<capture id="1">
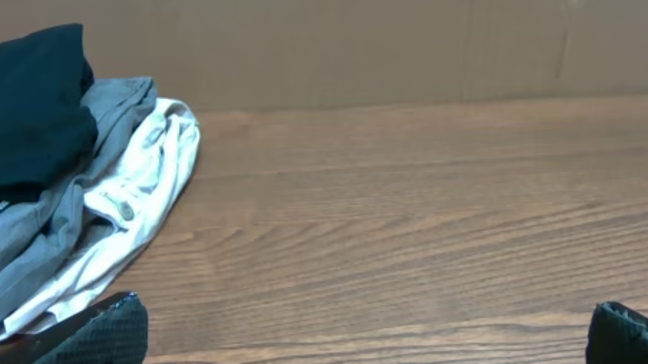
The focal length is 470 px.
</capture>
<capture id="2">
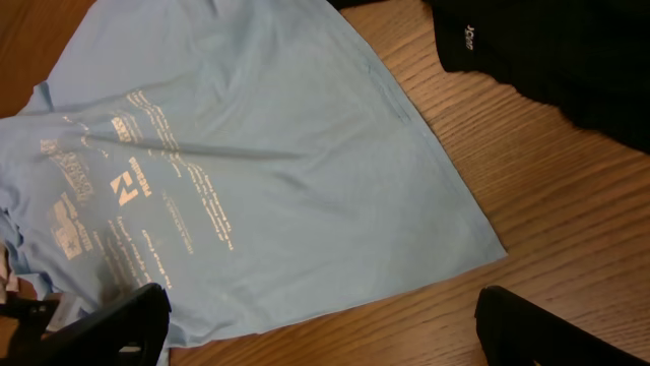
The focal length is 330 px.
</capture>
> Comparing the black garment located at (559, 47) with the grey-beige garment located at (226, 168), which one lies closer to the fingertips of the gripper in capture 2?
the black garment
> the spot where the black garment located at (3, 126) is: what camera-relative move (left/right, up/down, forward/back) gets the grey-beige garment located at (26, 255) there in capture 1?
3.8 cm to the left, then 8.5 cm up, then 3.0 cm forward
